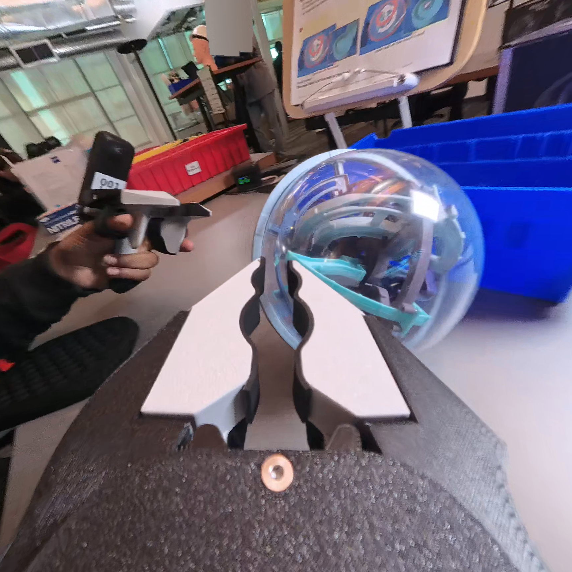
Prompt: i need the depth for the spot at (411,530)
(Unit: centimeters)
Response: 4.3 cm.

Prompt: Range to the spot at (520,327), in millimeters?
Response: 220 mm.

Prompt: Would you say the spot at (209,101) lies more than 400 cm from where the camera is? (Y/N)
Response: N.

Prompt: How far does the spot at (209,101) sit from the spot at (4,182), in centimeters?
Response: 177.6 cm.

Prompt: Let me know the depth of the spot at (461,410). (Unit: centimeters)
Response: 6.6 cm.

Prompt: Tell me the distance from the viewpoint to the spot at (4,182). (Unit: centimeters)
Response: 205.2 cm.

